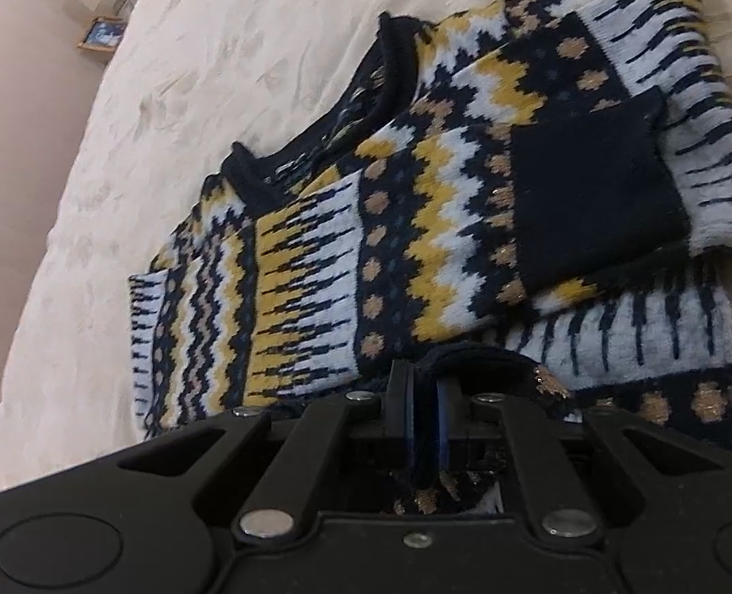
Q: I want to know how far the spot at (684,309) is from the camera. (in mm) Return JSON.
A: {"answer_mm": 133}
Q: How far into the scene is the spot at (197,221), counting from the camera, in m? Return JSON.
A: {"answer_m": 0.377}
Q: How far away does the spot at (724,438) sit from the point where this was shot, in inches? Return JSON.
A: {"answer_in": 4.6}
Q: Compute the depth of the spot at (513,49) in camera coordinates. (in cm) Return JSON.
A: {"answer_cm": 20.0}
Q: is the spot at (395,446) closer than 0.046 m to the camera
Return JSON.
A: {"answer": false}
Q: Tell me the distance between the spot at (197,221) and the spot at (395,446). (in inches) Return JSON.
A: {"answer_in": 12.8}
